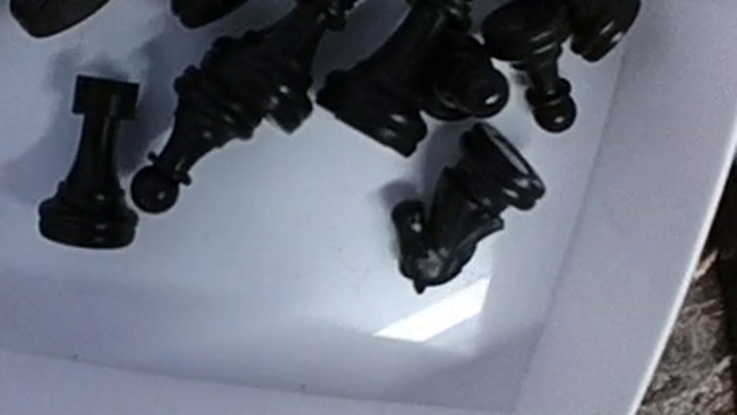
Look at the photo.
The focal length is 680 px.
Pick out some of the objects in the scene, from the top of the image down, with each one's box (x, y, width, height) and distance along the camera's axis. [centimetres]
black chess piece: [423, 30, 86, 92]; 10.4 cm
black chess piece: [39, 75, 101, 173]; 10.7 cm
black chess piece: [393, 122, 151, 171]; 11.5 cm

